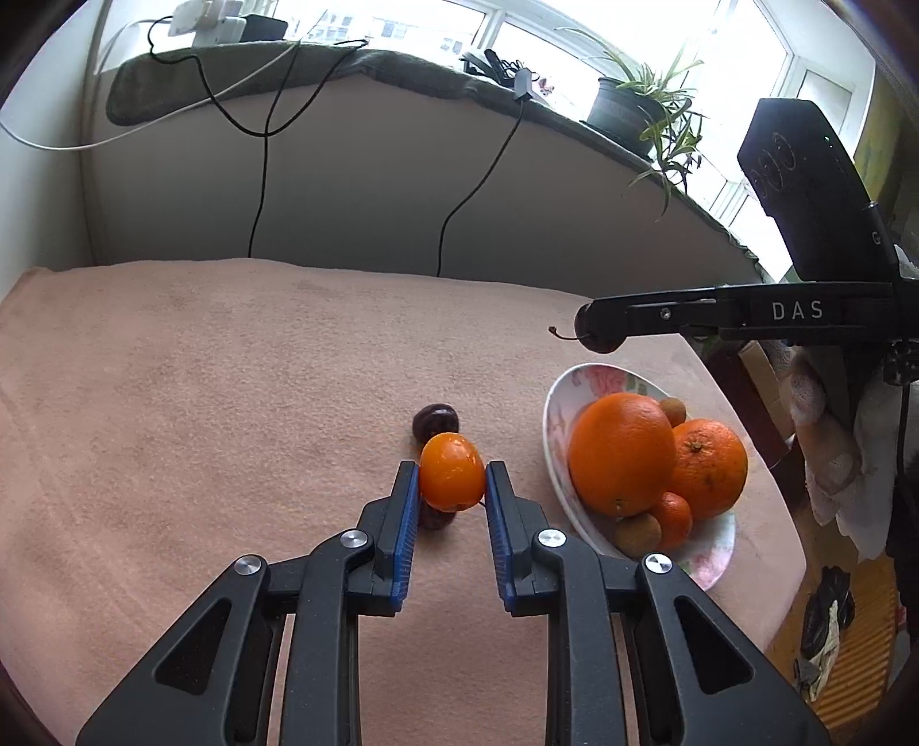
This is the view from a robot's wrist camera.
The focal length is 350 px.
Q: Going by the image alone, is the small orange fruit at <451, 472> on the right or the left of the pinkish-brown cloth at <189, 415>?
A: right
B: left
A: A
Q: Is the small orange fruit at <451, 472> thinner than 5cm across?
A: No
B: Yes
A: B
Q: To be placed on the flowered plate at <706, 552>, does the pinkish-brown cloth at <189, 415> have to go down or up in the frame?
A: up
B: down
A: B
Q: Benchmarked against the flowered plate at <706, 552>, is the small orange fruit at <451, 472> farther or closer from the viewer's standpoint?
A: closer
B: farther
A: A
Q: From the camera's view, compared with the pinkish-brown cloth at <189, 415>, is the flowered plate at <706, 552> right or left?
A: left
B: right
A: B
